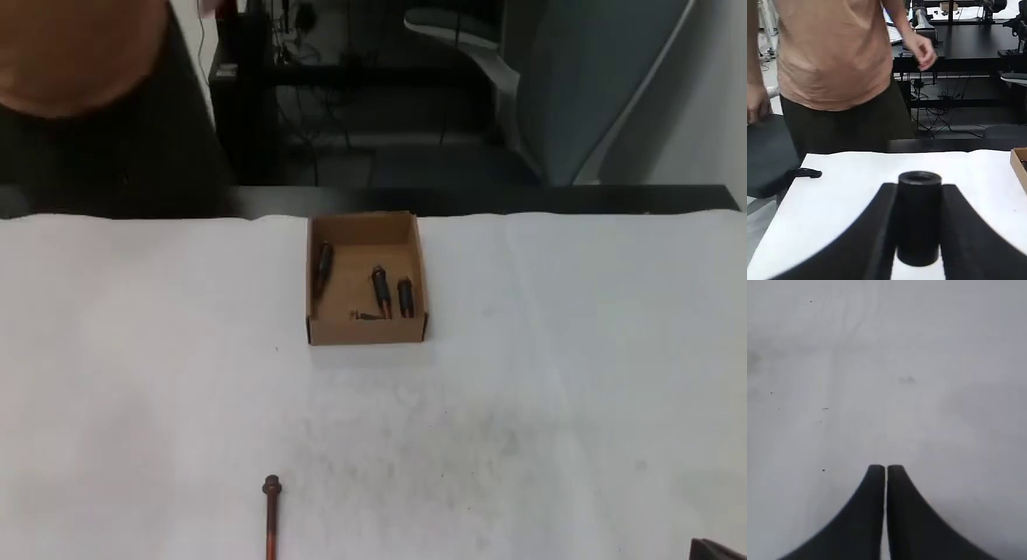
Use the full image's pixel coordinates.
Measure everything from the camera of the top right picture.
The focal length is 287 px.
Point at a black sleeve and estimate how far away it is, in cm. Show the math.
Location: (918, 216)
Edges: (918, 171), (918, 266)
Size in the image = 266 - 171 = 95 px
Real size: about 3.6 cm
Distance = focal length * real size / size in the image = 287 * 3.6 / 95 = 10.9 cm
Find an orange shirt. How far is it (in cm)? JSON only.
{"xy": [834, 52], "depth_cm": 72.4}
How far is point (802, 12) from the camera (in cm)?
66.5
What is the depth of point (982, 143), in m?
0.785
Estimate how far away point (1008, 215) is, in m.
0.566
